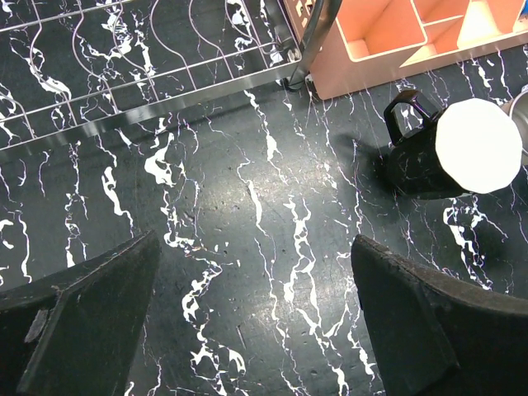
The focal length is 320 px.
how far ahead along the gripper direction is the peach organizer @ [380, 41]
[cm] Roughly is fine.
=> ~30 cm
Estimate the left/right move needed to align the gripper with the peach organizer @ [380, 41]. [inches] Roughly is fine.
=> right by 6 in
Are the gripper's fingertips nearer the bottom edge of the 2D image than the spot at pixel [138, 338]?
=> no
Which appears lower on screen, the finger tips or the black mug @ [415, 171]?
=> the finger tips
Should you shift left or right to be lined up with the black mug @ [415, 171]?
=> right
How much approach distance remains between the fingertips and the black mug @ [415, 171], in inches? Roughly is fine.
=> ~6 in
